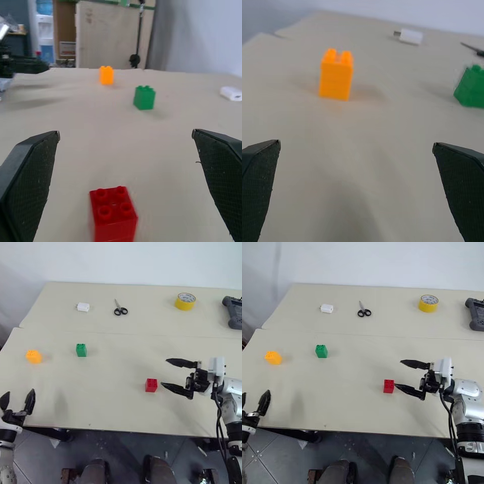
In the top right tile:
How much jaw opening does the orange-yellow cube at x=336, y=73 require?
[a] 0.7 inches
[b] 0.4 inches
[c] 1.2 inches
[c]
